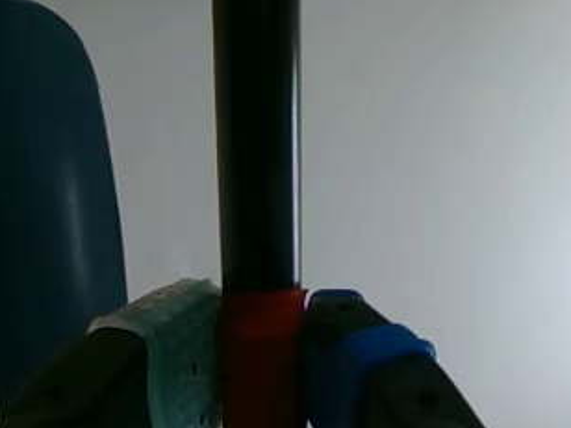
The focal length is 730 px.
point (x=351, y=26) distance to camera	1.2 m
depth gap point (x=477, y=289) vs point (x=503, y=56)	0.3 m
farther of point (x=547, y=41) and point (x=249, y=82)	point (x=547, y=41)
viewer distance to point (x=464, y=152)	1.4 m
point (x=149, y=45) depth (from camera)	1.2 m
